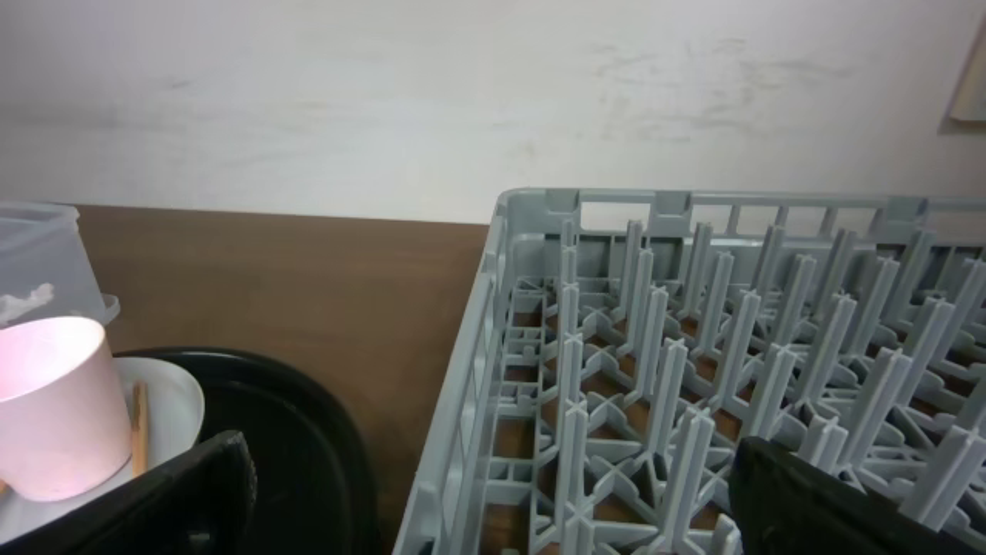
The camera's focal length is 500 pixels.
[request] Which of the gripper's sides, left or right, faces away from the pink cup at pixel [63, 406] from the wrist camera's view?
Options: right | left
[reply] right
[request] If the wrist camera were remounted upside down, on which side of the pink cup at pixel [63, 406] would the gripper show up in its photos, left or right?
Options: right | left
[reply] left
